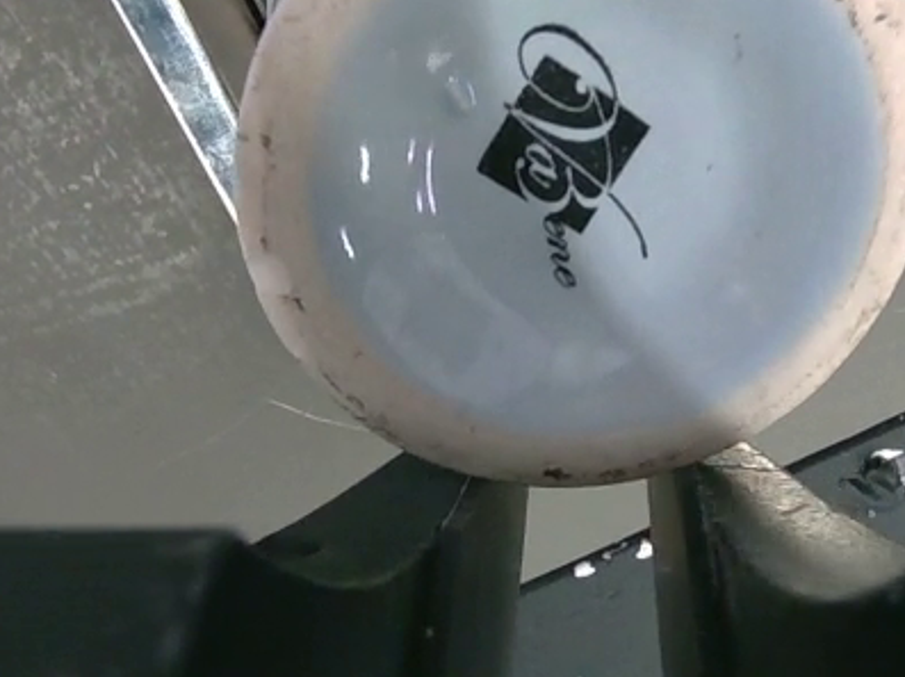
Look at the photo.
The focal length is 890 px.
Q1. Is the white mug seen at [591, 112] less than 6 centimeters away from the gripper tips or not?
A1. Nope.

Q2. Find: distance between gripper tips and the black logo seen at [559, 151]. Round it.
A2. 3 inches.

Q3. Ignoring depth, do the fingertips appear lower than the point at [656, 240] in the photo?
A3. Yep.

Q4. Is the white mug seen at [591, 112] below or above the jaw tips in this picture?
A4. Above.

